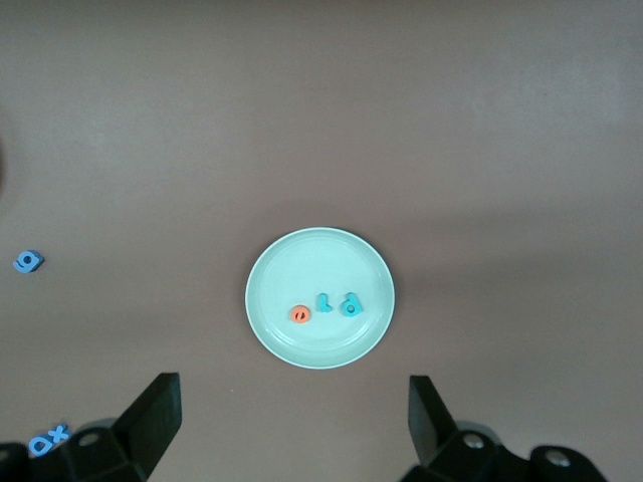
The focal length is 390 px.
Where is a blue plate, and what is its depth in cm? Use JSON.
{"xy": [325, 270], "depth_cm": 53.0}
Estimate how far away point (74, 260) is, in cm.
52.6
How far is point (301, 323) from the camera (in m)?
0.545
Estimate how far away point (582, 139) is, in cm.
50.6
